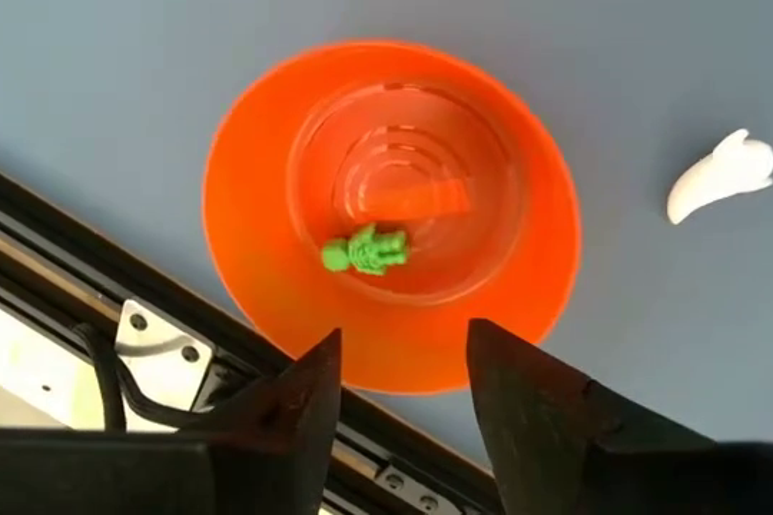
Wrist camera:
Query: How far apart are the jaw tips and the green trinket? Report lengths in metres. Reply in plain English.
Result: 0.076m.
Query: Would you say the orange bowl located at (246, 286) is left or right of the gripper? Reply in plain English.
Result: Pretty sure it's left.
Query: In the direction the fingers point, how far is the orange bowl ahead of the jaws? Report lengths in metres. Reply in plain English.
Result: 0.062m along the approach axis.
